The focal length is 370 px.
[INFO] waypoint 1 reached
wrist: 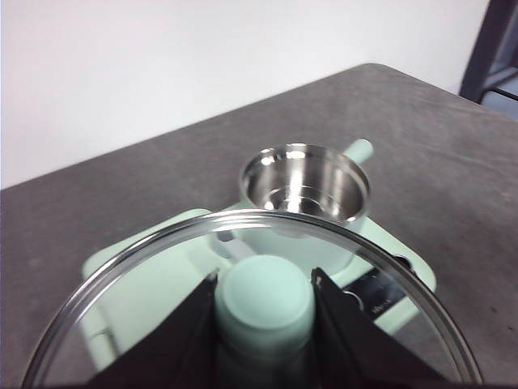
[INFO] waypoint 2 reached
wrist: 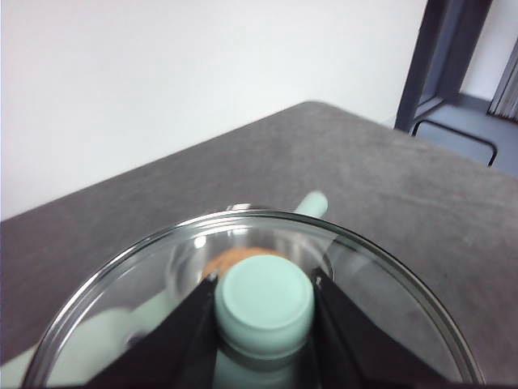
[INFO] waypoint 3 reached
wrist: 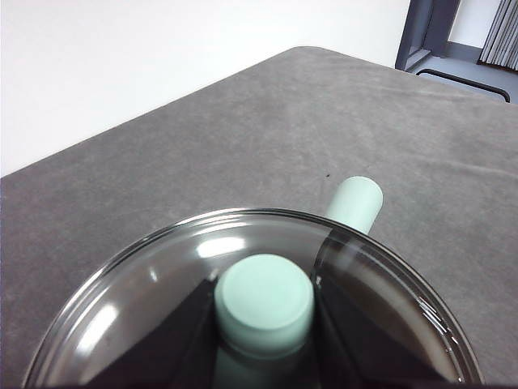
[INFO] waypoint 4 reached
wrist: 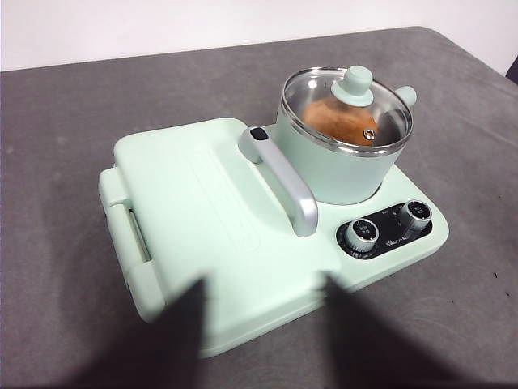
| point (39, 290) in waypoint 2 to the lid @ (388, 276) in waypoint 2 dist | 46.3 centimeters. |
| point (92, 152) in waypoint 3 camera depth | 47.6 centimeters. |
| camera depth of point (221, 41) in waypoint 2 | 72.3 centimeters. |
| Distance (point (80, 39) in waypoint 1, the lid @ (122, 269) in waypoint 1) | 55.4 centimeters. |
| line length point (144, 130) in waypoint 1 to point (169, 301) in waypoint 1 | 44.7 centimeters. |
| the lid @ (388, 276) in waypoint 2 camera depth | 16.4 centimeters. |
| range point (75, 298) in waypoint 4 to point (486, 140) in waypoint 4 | 71.5 centimeters. |
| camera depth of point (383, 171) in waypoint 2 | 74.8 centimeters. |
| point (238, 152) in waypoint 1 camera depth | 72.4 centimeters. |
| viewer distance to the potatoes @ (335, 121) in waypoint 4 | 42.6 centimeters. |
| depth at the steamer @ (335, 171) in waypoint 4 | 39.9 centimeters. |
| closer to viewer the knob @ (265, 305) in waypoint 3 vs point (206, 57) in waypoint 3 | The knob @ (265, 305) in waypoint 3. |
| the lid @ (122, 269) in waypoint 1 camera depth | 16.0 centimeters. |
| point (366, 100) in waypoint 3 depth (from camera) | 60.8 centimeters. |
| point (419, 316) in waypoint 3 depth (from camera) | 15.0 centimeters. |
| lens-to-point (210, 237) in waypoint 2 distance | 17.8 centimeters. |
